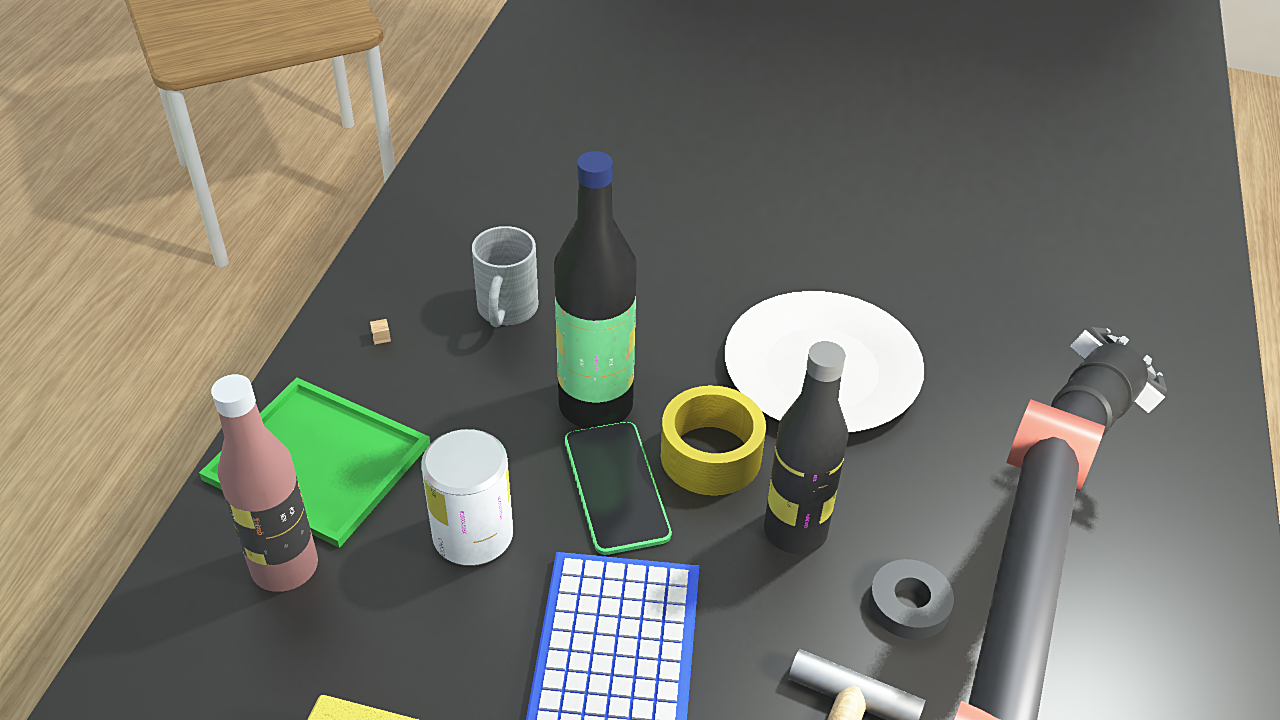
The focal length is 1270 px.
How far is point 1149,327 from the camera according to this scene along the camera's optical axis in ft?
4.572

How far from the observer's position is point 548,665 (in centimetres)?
106.3

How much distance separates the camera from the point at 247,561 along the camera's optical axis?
1114 millimetres

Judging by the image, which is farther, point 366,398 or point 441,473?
point 366,398

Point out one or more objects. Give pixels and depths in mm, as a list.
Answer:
- plate (842, 319): 1378 mm
- phone (617, 488): 1208 mm

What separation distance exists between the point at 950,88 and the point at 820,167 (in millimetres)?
266

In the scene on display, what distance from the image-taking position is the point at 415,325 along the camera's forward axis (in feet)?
4.496

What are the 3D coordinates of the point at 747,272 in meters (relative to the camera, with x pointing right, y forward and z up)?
(0.122, 1.443, 0.099)

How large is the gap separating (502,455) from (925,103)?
0.880m

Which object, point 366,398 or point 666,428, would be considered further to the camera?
point 366,398

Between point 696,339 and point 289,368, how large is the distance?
1.405 ft

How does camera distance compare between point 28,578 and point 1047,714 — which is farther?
point 28,578

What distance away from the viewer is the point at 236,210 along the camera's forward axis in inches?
110.10

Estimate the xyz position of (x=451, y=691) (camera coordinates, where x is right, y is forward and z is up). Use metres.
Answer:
(-0.158, 1.062, -0.277)

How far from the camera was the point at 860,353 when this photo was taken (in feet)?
4.428

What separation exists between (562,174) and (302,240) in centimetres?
132.6

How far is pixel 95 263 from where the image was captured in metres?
2.664

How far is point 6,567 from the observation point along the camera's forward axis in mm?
2124
